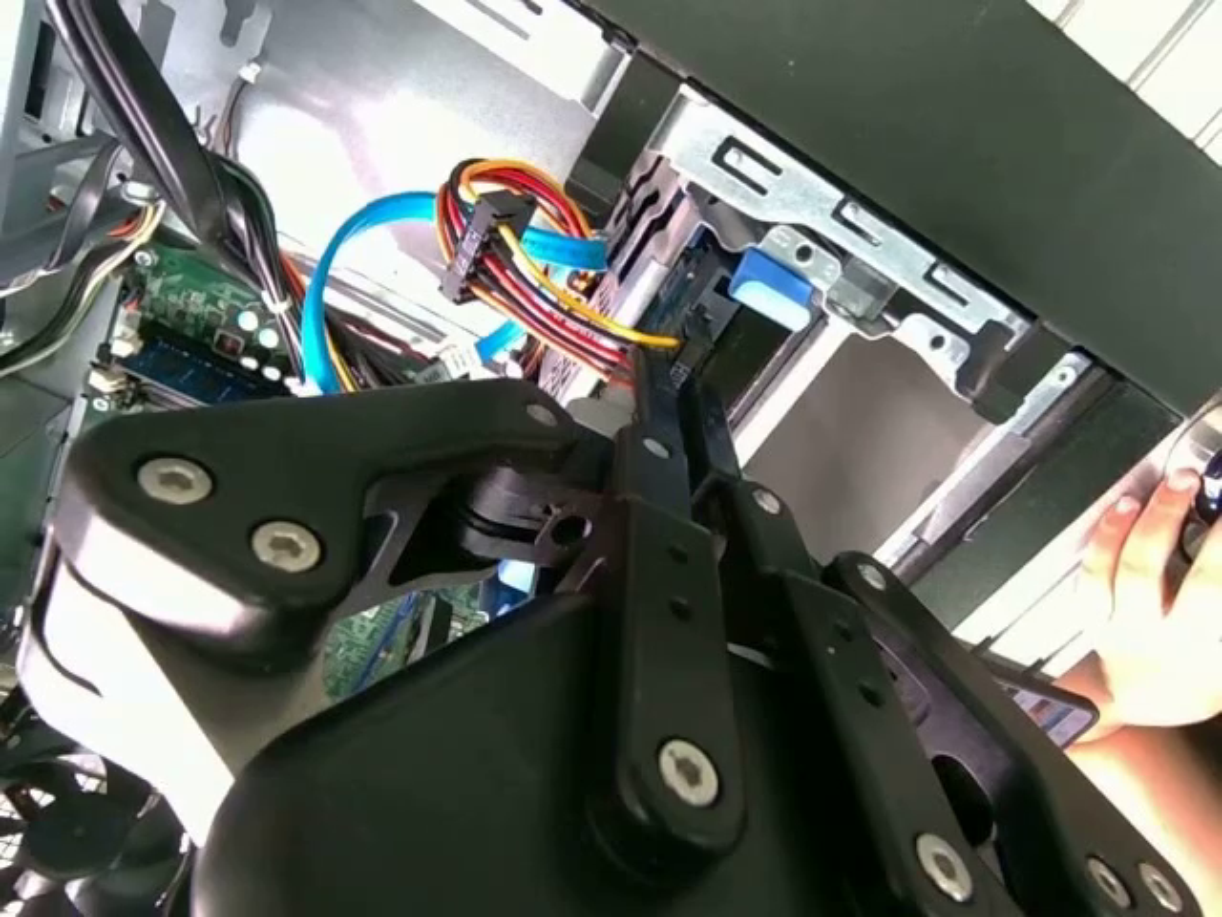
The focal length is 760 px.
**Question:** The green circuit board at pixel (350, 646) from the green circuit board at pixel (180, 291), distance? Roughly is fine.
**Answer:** That's roughly 196 millimetres.

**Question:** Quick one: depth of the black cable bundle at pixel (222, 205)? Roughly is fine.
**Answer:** It's about 197 millimetres away.

